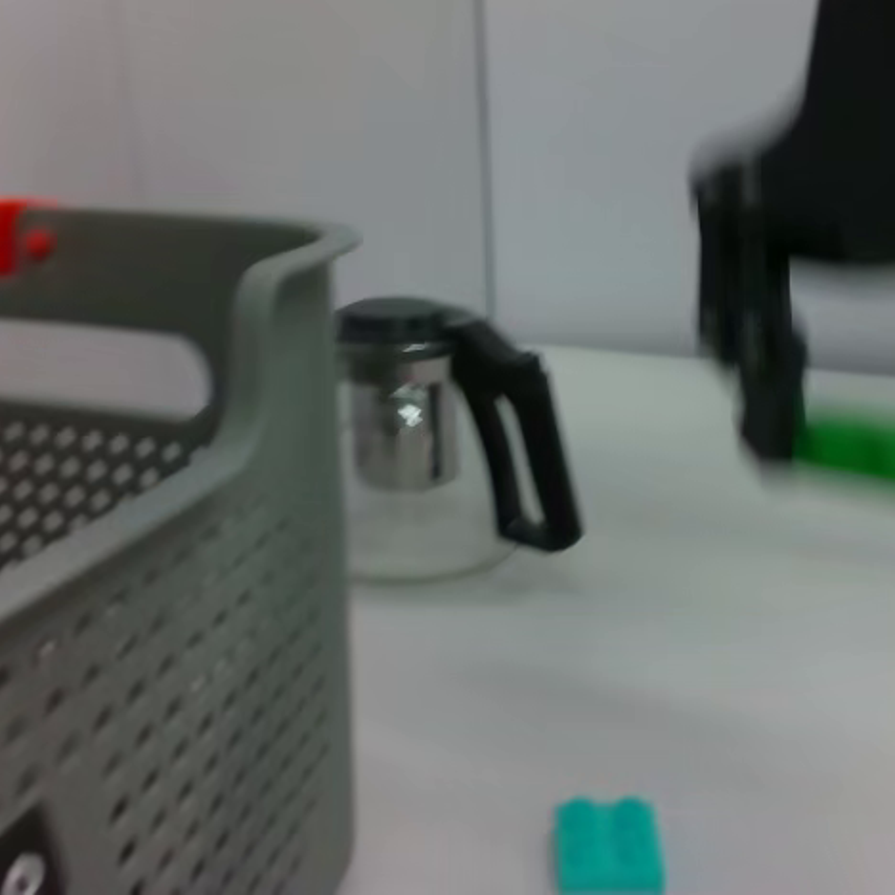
how long is the black handle
(in inches)
4.2 inches
Compute the norm of the vector from the blue block at (609, 851) to the black handle at (494, 370). (in inches)
8.5 inches
The black handle — depth? (in inches)
19.4 inches
